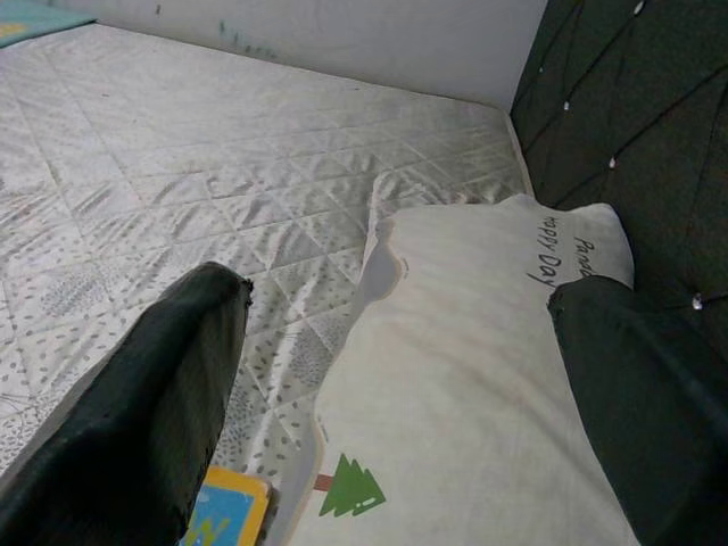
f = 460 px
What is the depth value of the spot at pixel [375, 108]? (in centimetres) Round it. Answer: roughly 113 centimetres
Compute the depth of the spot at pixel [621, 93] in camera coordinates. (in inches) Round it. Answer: roughly 25 inches
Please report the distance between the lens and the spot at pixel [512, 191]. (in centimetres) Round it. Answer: roughly 91 centimetres
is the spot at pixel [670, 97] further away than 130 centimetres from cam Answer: no
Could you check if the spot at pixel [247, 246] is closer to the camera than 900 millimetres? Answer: yes
